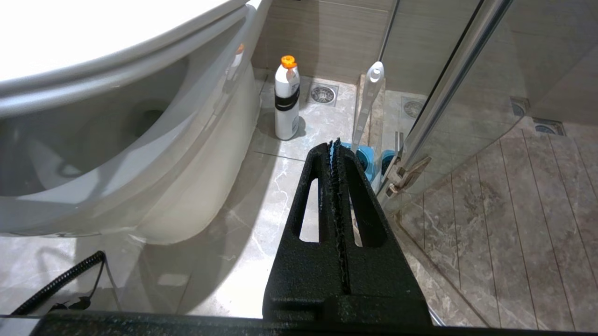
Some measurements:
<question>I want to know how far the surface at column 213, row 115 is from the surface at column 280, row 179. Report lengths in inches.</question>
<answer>13.4 in</answer>
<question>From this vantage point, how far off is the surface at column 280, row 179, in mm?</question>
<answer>764 mm</answer>
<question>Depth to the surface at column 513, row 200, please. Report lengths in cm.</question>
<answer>74.2 cm</answer>
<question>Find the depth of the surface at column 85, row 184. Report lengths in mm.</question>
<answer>336 mm</answer>
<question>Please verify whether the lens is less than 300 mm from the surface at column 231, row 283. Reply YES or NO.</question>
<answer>NO</answer>
